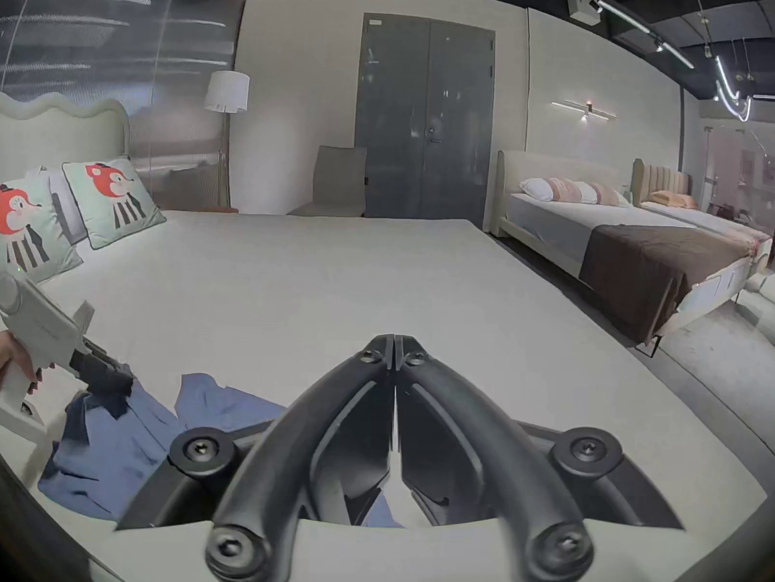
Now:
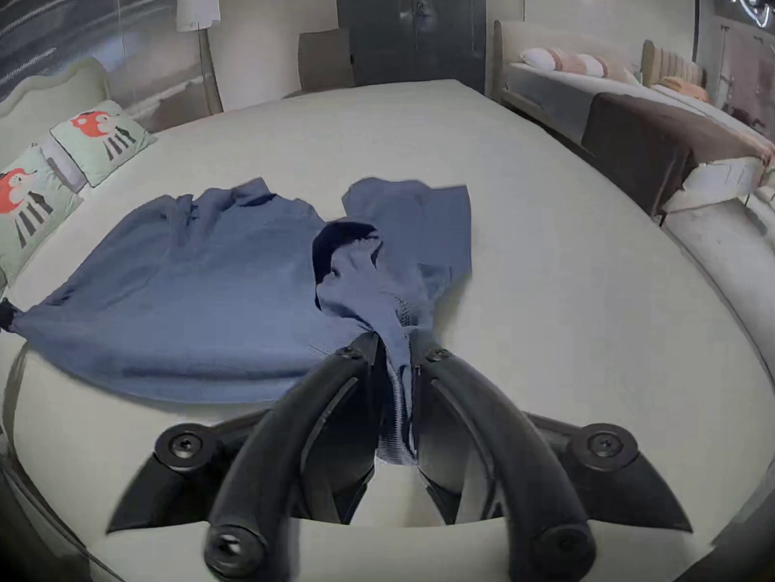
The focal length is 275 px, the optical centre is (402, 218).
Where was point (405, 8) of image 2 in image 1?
[416, 128]
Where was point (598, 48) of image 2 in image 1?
[592, 173]
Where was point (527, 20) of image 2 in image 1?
[528, 149]
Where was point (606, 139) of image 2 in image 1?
[603, 271]
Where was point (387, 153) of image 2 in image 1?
[425, 323]
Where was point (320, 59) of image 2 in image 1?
[335, 176]
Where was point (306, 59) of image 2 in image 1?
[321, 172]
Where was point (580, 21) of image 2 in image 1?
[576, 147]
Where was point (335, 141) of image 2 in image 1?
[369, 297]
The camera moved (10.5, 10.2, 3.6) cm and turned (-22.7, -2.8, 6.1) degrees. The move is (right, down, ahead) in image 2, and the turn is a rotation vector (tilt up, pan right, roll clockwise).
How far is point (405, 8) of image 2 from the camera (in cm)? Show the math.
Match in image 1: (416, 128)
Lens distortion: too large to triangulate
Estimated depth ≈ 212.9 cm
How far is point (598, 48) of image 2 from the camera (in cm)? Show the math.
Match in image 1: (592, 173)
Lens distortion: too large to triangulate
Estimated depth ≈ 215.8 cm
